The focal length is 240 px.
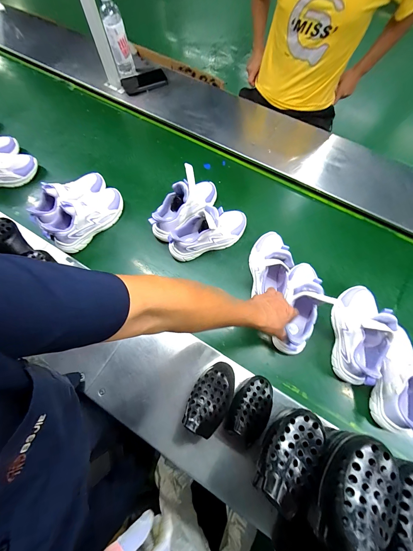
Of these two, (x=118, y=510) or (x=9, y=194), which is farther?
(x=9, y=194)

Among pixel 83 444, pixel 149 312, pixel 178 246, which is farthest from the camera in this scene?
pixel 178 246

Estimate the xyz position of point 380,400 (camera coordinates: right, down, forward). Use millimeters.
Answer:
(383, 275, 525)

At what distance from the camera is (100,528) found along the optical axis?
40.9 cm

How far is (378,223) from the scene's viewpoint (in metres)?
0.715

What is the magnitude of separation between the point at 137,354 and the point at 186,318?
0.316 meters

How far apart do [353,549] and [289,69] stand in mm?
1180

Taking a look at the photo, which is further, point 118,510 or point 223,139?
point 223,139

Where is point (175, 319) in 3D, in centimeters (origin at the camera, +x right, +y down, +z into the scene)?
(-4.0, 5.7, 30.6)

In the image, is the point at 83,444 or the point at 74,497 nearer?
the point at 74,497

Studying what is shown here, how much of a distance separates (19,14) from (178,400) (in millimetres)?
1685

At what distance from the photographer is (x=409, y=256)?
677 mm

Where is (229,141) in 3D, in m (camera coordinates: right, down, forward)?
(0.087, -0.508, 0.900)

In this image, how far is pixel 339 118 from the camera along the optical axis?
2132mm

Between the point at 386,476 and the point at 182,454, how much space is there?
367 mm

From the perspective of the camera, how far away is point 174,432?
1.738 ft

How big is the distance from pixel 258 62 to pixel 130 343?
1.173 meters

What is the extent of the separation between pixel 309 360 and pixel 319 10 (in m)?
0.959

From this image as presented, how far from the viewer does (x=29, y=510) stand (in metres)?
0.222

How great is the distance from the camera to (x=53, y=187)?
0.631 m

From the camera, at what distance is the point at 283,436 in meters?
0.371

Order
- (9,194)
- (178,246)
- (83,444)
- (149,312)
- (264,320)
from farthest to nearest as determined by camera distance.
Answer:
(9,194) → (178,246) → (264,320) → (83,444) → (149,312)

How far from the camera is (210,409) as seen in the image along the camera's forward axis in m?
0.439
